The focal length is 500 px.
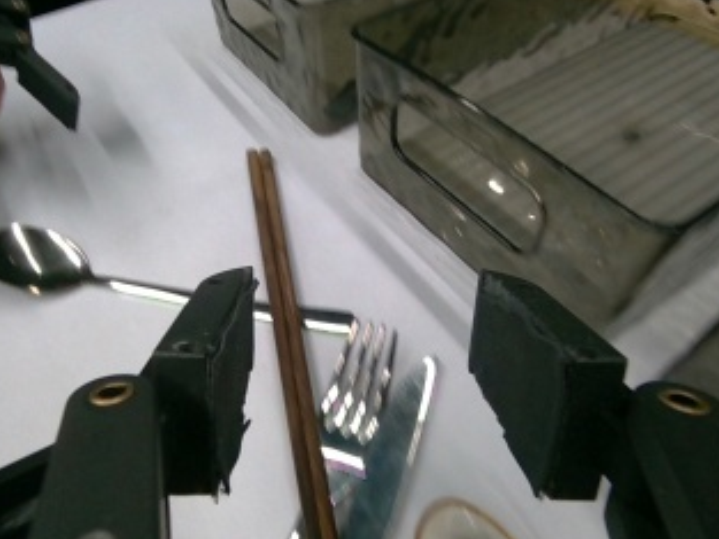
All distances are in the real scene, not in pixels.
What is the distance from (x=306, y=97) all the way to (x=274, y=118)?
0.04 m

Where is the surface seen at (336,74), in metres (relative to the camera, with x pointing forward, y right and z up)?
(0.264, -0.013, 0.103)

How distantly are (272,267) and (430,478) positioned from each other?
109mm

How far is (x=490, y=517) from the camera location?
6.57 inches

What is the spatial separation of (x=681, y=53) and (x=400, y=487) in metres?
0.32

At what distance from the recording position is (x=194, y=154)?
0.29 metres

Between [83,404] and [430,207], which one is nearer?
[83,404]

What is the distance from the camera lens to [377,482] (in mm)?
168

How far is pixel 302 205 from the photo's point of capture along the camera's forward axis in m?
0.26

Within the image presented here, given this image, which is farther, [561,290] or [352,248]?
[352,248]

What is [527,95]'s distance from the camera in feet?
1.01

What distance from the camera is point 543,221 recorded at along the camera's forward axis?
17.5 cm

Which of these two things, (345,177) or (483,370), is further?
(345,177)

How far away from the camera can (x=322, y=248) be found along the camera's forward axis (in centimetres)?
24.0

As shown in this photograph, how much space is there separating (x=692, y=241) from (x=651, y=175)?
0.12 meters

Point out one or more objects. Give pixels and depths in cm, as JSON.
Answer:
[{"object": "chopsticks", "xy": [288, 338], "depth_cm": 20.1}, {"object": "fork", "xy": [357, 372], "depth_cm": 19.8}]

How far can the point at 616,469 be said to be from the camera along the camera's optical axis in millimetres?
72

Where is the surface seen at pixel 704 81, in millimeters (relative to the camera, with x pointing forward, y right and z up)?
(307, 198, 109)
